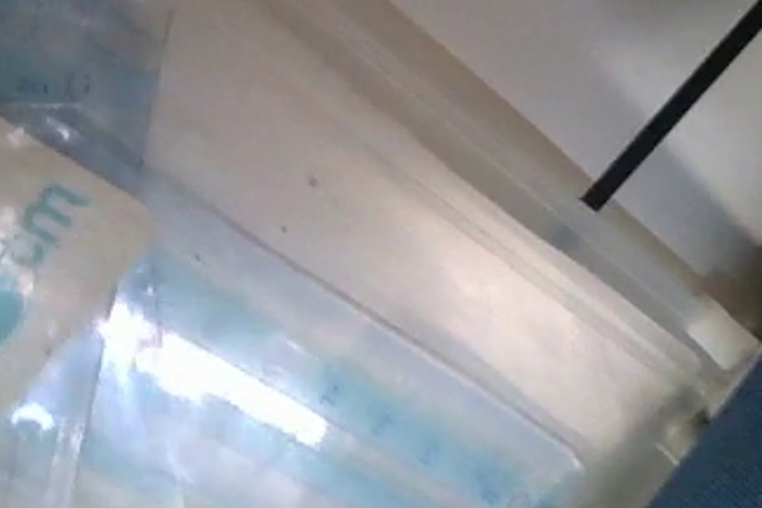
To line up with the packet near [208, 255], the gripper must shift left.
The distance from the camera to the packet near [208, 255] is 12 centimeters.
